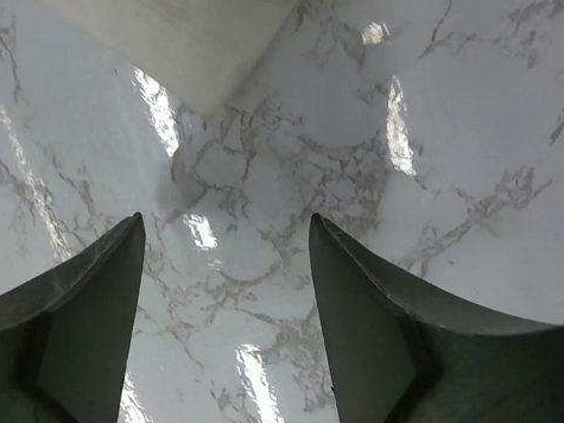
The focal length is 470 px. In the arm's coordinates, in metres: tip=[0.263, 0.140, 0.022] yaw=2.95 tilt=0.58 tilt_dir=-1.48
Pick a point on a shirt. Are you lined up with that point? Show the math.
Shirt: pixel (211, 10)
Where the gripper would land: (232, 212)
Gap right in the picture ≈ -0.005 m
Gap up in the picture ≈ 0.067 m
Picture right, in the arm's axes = (cos(yaw), sin(yaw)) = (cos(2.95), sin(2.95)) = (-0.982, 0.190)
Picture up, in the arm's axes = (-sin(yaw), cos(yaw)) = (-0.190, -0.982)
Move = gap right * picture right + gap up * picture up = -0.005 * (-0.982, 0.190) + 0.067 * (-0.190, -0.982) = (-0.008, -0.067) m
New position = tip + move = (0.263, 0.140) + (-0.008, -0.067) = (0.255, 0.073) m
Length of the move = sqrt((-0.008)^2 + (-0.067)^2) = 0.067 m
Lined up (within 0.02 m)? 0.067 >= 0.02, so no
